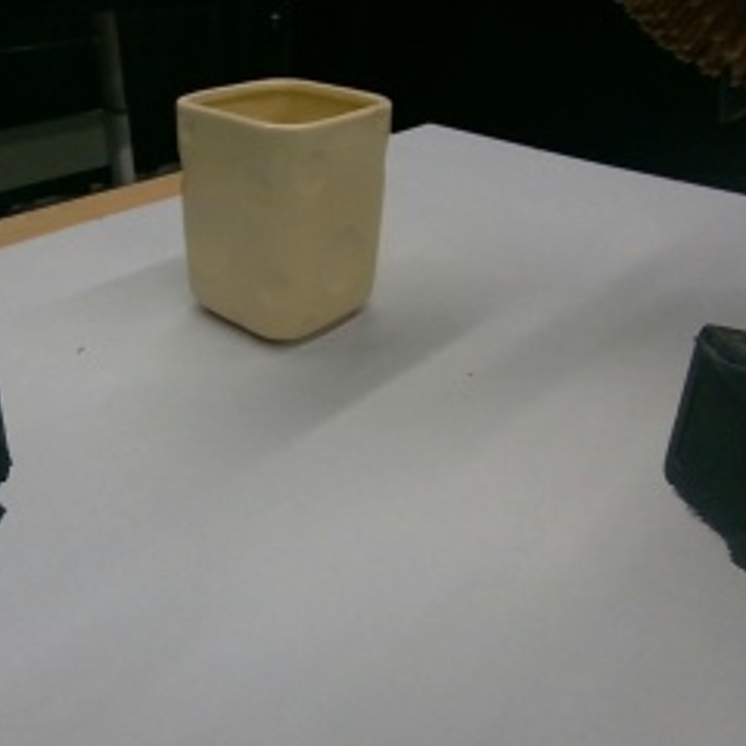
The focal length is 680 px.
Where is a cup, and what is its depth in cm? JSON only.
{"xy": [284, 200], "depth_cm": 29.3}
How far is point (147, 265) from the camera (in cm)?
42.4
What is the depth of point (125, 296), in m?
0.390
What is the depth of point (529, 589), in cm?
22.3
